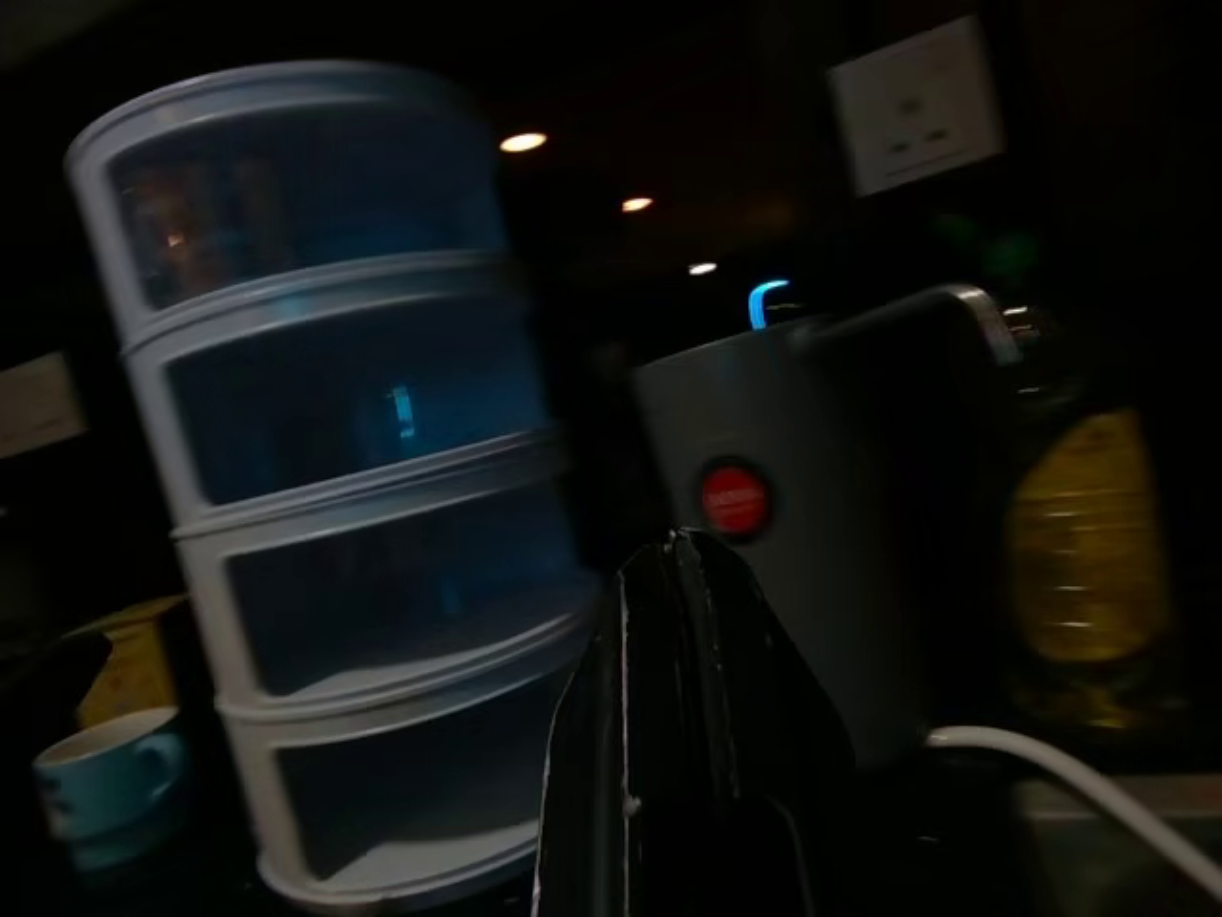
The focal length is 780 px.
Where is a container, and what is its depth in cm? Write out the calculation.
Pixel: (222, 180)
Opposite edges: (87, 224), (486, 130)
Apparent span = sqrt((486 - 87)**2 + (224 - 130)**2) = 410 px
Actual span ~ 21.7 cm
Distance = focal length * actual span / apparent span = 780 * 21.7 / 410 = 41.3 cm
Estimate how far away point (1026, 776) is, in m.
0.39
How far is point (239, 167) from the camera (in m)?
0.40
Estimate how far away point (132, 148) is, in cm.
38.2
